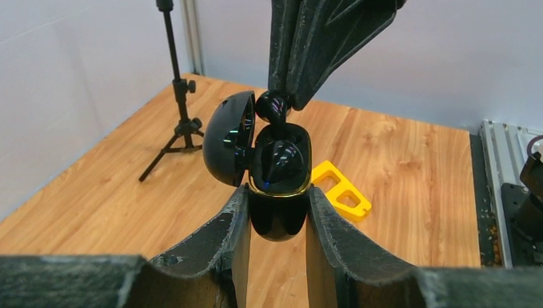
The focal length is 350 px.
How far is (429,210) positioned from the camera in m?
0.565

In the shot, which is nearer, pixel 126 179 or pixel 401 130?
pixel 126 179

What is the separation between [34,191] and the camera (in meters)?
0.594

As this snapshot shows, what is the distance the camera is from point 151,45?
2.539 feet

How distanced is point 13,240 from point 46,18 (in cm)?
34.1

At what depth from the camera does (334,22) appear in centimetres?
14.6

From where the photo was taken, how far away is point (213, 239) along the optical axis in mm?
89

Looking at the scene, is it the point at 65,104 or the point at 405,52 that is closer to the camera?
the point at 65,104

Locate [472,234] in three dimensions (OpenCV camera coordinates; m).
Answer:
(0.314, 0.126, 0.527)

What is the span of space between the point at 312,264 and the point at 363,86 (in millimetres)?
761

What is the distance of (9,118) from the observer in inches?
20.69

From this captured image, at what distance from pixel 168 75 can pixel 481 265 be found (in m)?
0.757

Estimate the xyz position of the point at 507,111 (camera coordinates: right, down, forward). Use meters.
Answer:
(0.515, -0.092, 0.729)

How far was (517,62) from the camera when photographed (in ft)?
2.180

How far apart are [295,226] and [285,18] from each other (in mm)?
89

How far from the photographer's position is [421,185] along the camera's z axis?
0.609 meters

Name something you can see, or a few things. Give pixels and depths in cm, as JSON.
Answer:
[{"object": "glossy black charging case", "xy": [277, 206], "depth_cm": 11.7}]
